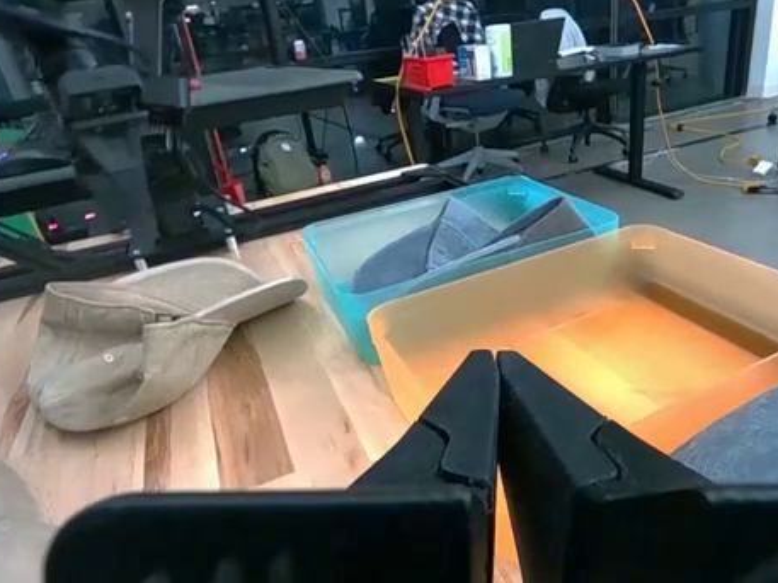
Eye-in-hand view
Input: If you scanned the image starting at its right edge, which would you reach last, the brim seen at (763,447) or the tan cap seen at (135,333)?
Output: the tan cap
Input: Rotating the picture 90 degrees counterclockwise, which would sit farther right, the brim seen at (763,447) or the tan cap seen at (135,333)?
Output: the brim
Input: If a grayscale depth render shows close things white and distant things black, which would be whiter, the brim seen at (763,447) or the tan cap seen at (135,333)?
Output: the brim
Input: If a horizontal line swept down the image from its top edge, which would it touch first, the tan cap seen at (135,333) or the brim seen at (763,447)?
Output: the tan cap
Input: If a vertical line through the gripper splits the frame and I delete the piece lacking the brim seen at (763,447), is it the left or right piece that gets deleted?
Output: left
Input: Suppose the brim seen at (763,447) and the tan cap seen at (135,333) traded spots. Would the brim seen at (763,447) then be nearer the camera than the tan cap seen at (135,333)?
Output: no
